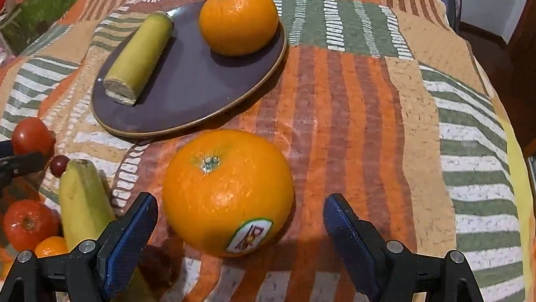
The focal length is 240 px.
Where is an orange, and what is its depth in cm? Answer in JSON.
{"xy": [227, 194], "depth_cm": 9.1}
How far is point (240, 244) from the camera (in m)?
0.091
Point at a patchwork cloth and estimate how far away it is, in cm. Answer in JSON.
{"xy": [380, 109], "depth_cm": 14.7}
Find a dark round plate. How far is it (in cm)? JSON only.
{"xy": [195, 84], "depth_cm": 19.0}
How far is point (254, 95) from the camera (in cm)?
17.2
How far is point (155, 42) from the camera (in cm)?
21.5
